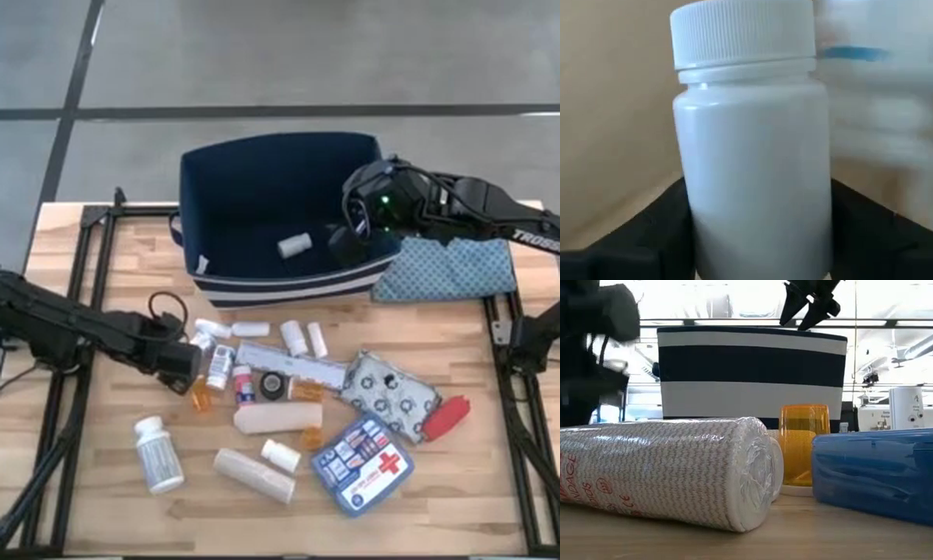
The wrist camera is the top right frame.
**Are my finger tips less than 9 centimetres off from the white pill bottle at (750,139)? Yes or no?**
Yes.

